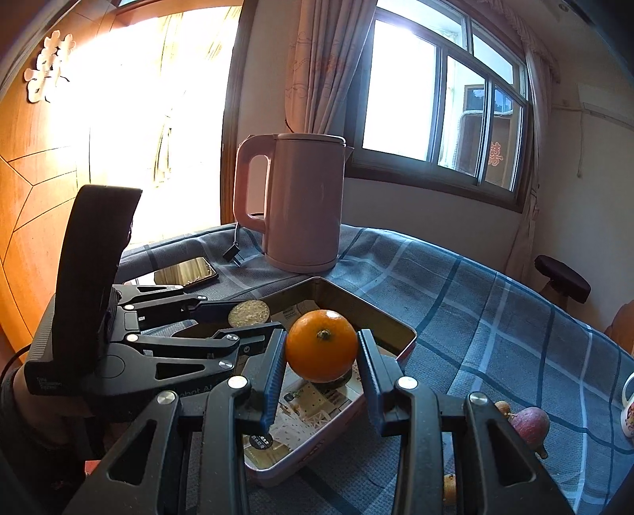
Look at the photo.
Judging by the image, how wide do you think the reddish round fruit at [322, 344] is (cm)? 3.2
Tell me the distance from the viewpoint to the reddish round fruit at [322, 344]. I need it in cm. 9.8
